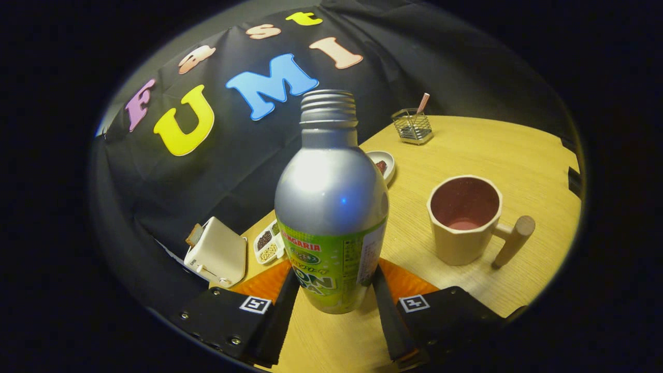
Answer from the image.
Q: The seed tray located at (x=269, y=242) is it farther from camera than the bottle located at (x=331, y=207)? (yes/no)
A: Yes
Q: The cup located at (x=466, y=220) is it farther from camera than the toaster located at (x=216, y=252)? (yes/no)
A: No
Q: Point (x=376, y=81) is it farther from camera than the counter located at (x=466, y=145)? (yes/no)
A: Yes
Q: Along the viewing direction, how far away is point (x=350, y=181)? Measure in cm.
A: 7.5 cm
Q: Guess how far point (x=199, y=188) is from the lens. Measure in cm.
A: 51.4 cm
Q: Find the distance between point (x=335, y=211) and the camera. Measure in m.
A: 0.072 m
